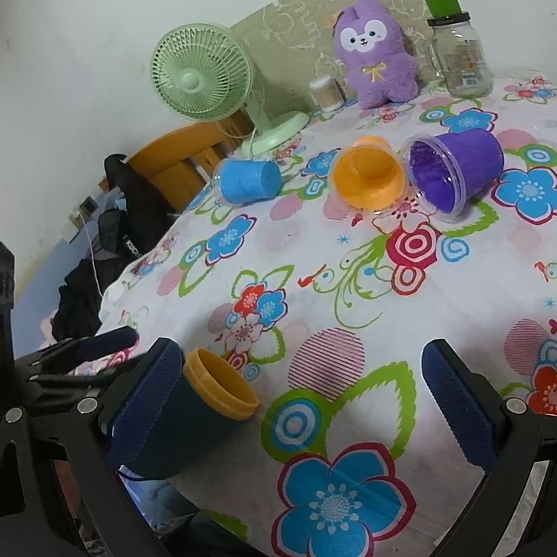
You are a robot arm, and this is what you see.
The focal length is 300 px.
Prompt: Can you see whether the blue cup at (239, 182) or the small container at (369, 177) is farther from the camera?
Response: The blue cup

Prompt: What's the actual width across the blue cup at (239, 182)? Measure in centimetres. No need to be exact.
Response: 6 cm

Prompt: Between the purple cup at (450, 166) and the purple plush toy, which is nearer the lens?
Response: The purple cup

